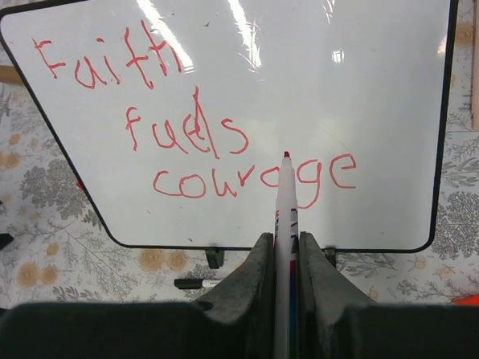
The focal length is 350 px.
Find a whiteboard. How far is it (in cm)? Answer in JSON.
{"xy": [184, 87], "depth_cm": 33.2}
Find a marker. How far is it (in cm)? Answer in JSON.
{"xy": [286, 244], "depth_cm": 13.2}
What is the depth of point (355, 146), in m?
0.335
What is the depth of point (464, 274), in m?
0.402
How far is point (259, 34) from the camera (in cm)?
29.2
